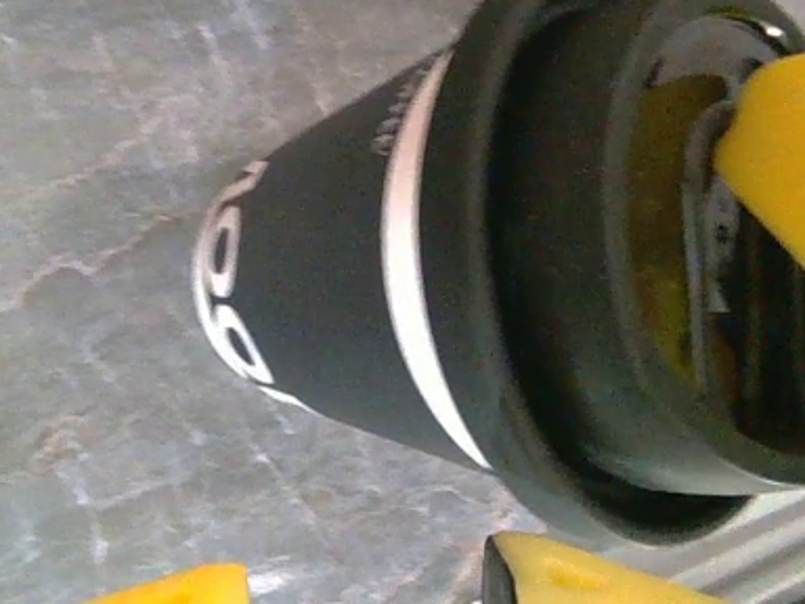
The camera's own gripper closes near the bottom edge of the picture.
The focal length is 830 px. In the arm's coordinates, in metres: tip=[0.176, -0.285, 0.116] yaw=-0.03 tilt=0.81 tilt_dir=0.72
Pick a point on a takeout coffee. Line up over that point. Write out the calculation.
Takeout coffee: pixel (323, 294)
Going straight down, the gripper lands at: (74, 462)
Gap right in the image ≈ 0.017 m
Gap up in the image ≈ 0.035 m
Image right, in the arm's axes = (cos(yaw), sin(yaw)) = (cos(-0.03), sin(-0.03)) = (1.000, -0.030)
Image up, in the arm's axes = (-sin(yaw), cos(yaw)) = (0.030, 1.000)
Move = gap right × image right + gap up × image up = 0.017 × (1.000, -0.030) + 0.035 × (0.030, 1.000) = (0.018, 0.034) m
Target = tip + move = (0.176, -0.285) + (0.018, 0.034) = (0.194, -0.251) m
Distance to move = √(0.018² + 0.034²) = 0.038 m
Lined up already (within 0.02 m)? 0.038 ≥ 0.02, so no
